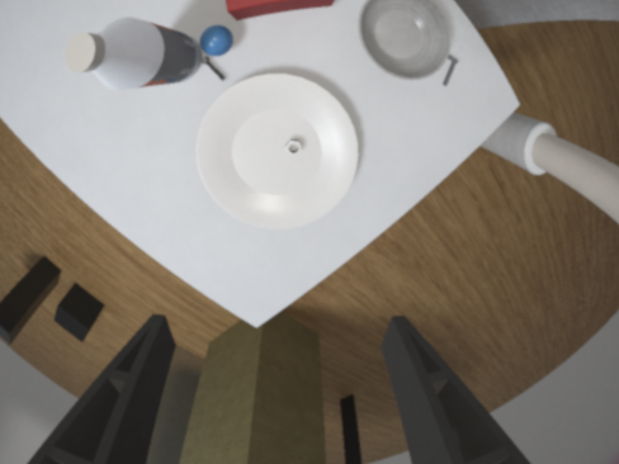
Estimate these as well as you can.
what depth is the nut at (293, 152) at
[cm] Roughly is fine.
35
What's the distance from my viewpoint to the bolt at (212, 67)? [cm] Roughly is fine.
29
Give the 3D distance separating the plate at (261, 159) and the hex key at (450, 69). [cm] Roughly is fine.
28
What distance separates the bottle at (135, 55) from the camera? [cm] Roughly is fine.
16
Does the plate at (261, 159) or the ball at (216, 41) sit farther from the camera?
plate
